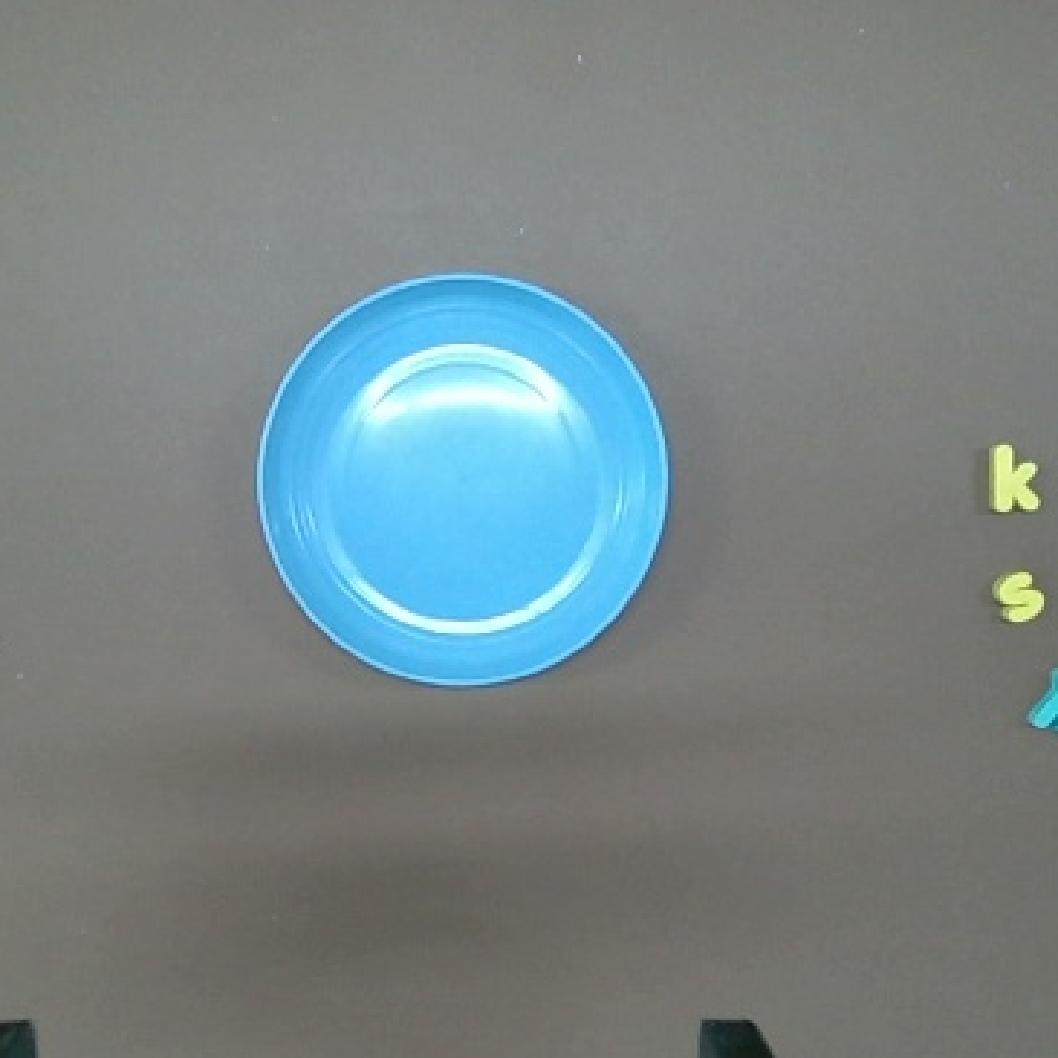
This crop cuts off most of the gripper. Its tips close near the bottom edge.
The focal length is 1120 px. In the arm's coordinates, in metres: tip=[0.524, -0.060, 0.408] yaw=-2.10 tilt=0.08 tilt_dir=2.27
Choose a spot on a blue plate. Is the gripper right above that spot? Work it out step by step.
Blue plate: pixel (463, 478)
Where the gripper would land: (444, 612)
Gap right in the image ~ 0.011 m
Gap up in the image ~ 0.067 m
Image right, in the arm's axes = (cos(yaw), sin(yaw)) = (cos(-2.10), sin(-2.10)) = (-0.505, -0.863)
Image up, in the arm's axes = (-sin(yaw), cos(yaw)) = (0.863, -0.505)
Move = gap right * image right + gap up * image up = 0.011 * (-0.505, -0.863) + 0.067 * (0.863, -0.505) = (0.052, -0.043) m
Target = tip + move = (0.524, -0.060) + (0.052, -0.043) = (0.576, -0.103) m
Distance to move = sqrt(0.052**2 + (-0.043)**2) = 0.067 m
Lined up (within 0.02 m)? 0.067 >= 0.02, so no
